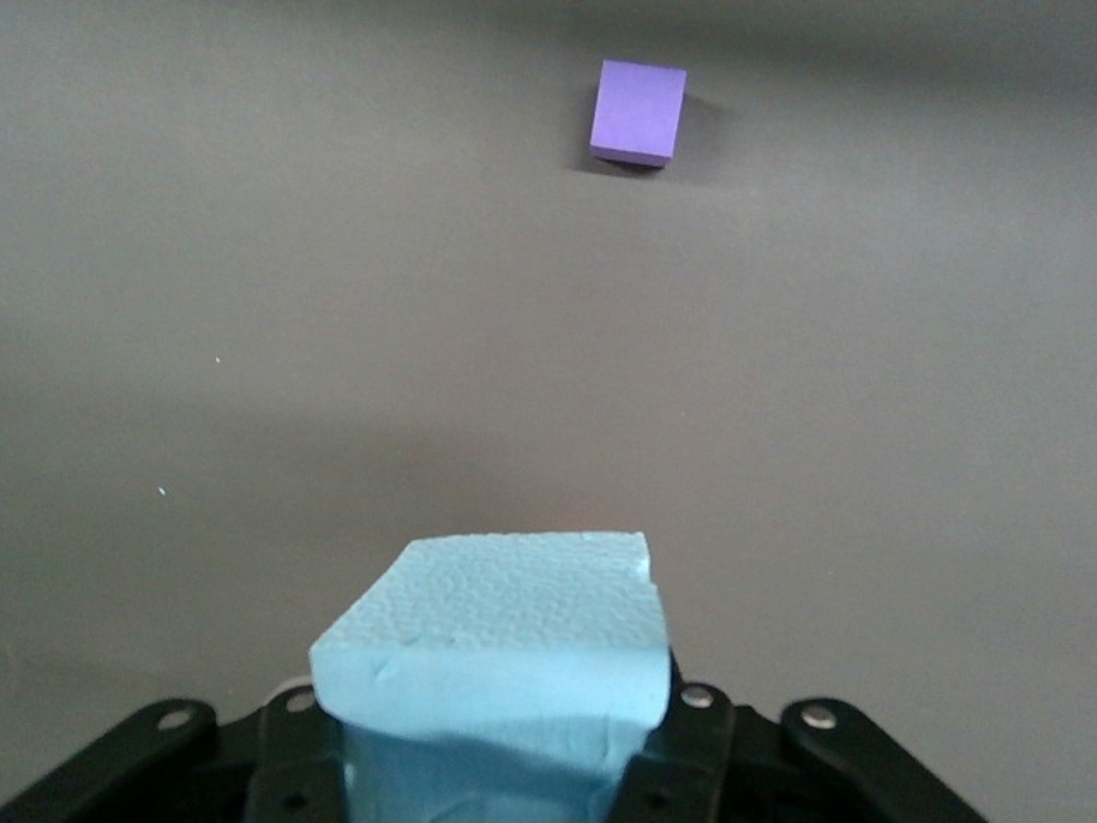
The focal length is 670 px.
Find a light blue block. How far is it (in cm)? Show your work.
Pixel: (497, 676)
Endpoints: (314, 678), (669, 678)
Span in the image = 669 - 314 = 355 px
Actual span: about 5.7 cm
Distance from the camera = focal length * actual span / span in the image = 670 * 5.7 / 355 = 10.8 cm
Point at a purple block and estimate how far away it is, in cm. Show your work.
Pixel: (638, 110)
Endpoints: (595, 106), (678, 119)
Span in the image = sqrt((678 - 595)^2 + (119 - 106)^2) = 84 px
Actual span: about 6.1 cm
Distance from the camera = focal length * actual span / span in the image = 670 * 6.1 / 84 = 48.7 cm
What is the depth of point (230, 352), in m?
0.61
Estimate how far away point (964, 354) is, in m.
0.55
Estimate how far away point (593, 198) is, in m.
0.55
